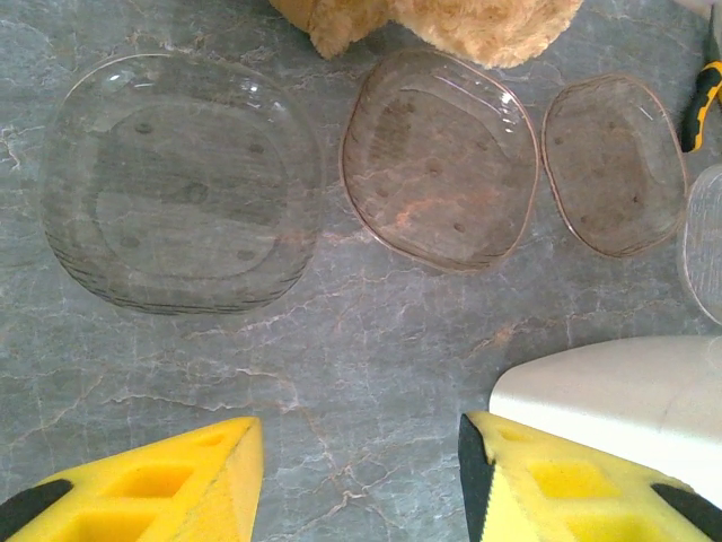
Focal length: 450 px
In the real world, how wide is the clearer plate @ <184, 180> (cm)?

15.2 cm or so.

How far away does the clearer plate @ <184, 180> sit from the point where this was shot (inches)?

Around 10.0 in.

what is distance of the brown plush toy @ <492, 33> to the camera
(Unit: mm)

About 213 mm.

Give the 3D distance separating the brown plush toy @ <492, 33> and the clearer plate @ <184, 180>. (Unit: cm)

Estimated: 18.1 cm.

